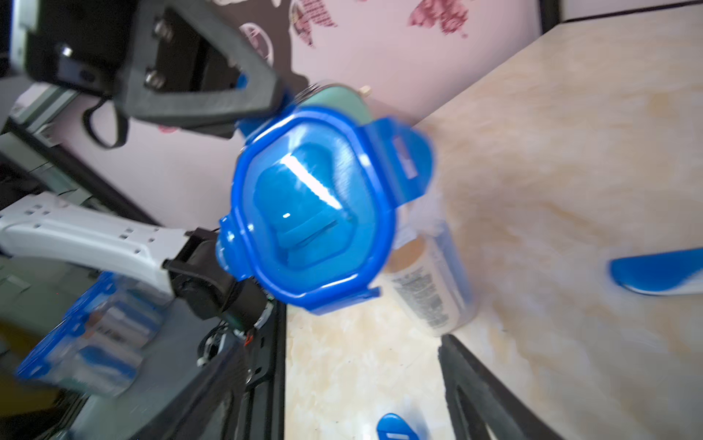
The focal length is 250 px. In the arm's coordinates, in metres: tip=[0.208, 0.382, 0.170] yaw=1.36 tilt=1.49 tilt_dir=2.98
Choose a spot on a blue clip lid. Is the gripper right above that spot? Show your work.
Blue clip lid: pixel (312, 205)
Spot straight below the gripper: below the image
Offset right in the image ~ 0.007 m
Offset up in the image ~ 0.037 m
Image right, in the arm's axes = (cos(yaw), sin(yaw)) = (cos(1.36), sin(1.36)) = (0.209, 0.978)
Image up, in the arm's axes = (-sin(yaw), cos(yaw)) = (-0.978, 0.209)
Move = offset right * image right + offset up * image up = 0.007 * (0.209, 0.978) + 0.037 * (-0.978, 0.209) = (-0.035, 0.015) m
Target = tip + move = (0.208, 0.382) + (-0.035, 0.015) = (0.173, 0.397) m
Length of the move = sqrt((-0.035)**2 + 0.015**2) = 0.038 m
Lined up (within 0.02 m)? 0.038 >= 0.02, so no
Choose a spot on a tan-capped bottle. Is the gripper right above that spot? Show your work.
Tan-capped bottle: pixel (430, 281)
Spot straight below the gripper: below the image
Offset right in the image ~ 0.034 m
Offset up in the image ~ 0.080 m
Image right, in the arm's axes = (cos(yaw), sin(yaw)) = (cos(1.36), sin(1.36)) = (0.209, 0.978)
Image up, in the arm's axes = (-sin(yaw), cos(yaw)) = (-0.978, 0.209)
Move = offset right * image right + offset up * image up = 0.034 * (0.209, 0.978) + 0.080 * (-0.978, 0.209) = (-0.071, 0.050) m
Target = tip + move = (0.208, 0.382) + (-0.071, 0.050) = (0.137, 0.432) m
Length of the move = sqrt((-0.071)**2 + 0.050**2) = 0.087 m
Lined up (within 0.02 m)? 0.087 >= 0.02, so no
